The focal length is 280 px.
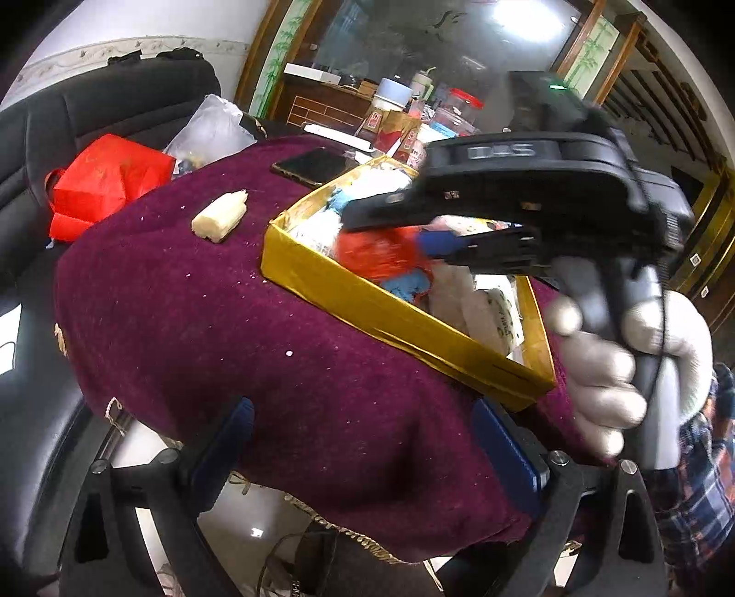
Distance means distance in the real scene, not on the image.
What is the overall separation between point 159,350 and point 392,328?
13.6 centimetres

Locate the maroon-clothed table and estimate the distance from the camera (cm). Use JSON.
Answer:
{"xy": [239, 321], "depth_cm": 14.5}

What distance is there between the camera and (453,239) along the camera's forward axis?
16.5 cm

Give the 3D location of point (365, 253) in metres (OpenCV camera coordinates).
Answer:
(0.001, -0.035, 0.152)

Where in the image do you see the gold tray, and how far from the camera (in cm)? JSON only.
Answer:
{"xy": [394, 316], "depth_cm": 16.4}

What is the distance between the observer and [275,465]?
0.124m

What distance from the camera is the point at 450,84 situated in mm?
1044

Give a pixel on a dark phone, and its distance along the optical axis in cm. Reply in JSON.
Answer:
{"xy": [312, 166], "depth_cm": 32.9}

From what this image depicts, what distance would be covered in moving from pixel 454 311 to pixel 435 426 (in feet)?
0.305

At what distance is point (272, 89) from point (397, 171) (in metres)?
1.411

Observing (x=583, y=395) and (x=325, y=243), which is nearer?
(x=583, y=395)

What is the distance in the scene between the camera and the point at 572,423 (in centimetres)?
21.8

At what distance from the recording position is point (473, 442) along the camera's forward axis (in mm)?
156

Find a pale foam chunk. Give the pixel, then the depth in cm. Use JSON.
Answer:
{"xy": [219, 219], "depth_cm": 17.0}

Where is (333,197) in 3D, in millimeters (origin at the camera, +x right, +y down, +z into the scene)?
(-27, -110, 242)

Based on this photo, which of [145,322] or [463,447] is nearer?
[145,322]

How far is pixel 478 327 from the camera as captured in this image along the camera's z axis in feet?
0.631

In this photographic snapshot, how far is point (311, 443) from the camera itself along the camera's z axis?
0.401 feet

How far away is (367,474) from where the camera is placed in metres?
0.126

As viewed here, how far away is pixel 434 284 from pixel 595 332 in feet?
0.470

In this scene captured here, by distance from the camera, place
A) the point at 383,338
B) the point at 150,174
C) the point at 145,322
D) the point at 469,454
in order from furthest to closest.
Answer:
the point at 150,174 > the point at 383,338 > the point at 469,454 > the point at 145,322
